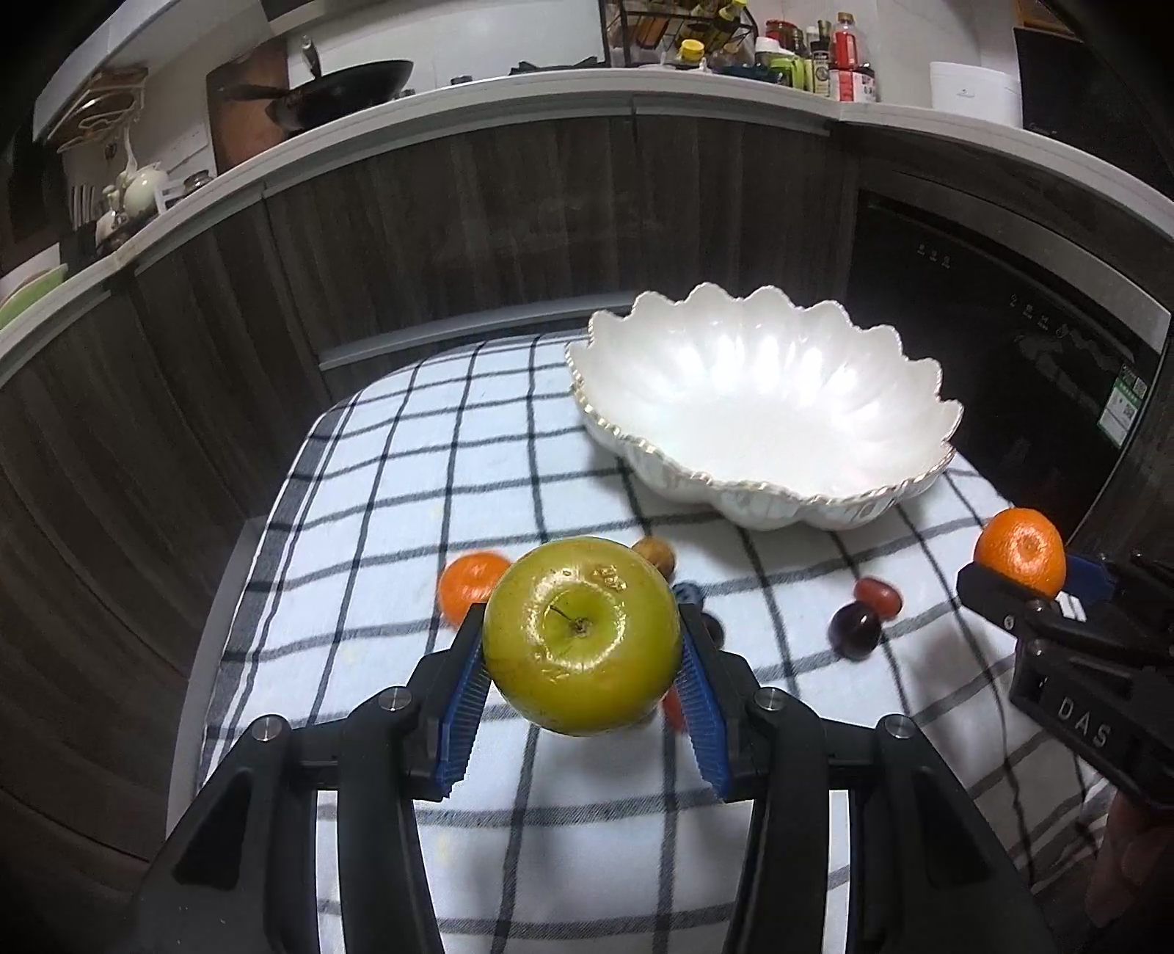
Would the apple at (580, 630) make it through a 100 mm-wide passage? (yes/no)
Yes

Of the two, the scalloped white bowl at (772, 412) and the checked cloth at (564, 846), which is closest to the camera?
The checked cloth

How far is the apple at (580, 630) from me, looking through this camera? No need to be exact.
0.09 m

